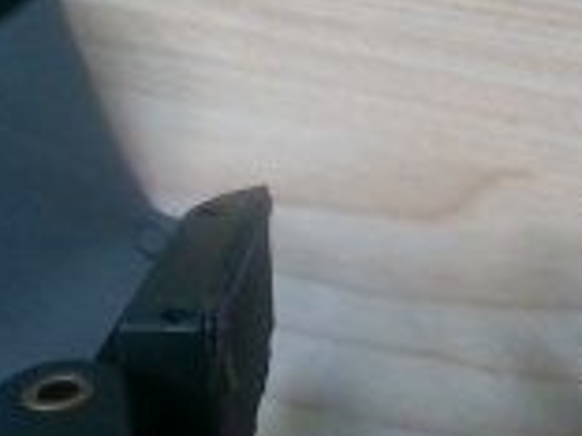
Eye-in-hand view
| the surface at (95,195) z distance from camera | 12.5 centimeters |
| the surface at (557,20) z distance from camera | 15.6 centimeters |
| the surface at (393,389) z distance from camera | 11.9 centimeters |
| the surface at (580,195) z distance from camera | 13.4 centimeters |
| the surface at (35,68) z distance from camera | 12.1 centimeters |
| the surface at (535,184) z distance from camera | 13.6 centimeters |
